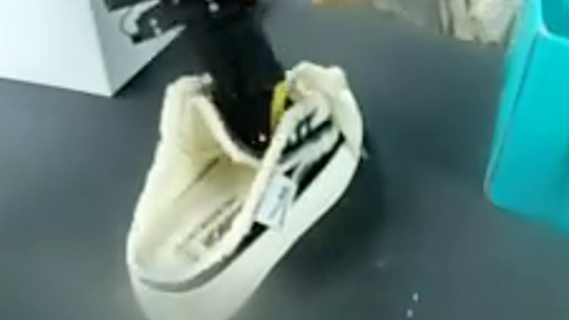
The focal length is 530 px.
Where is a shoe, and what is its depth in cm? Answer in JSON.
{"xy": [195, 207], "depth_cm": 36.2}
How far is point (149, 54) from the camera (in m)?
0.574
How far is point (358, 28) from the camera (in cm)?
62.0
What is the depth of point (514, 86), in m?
0.356
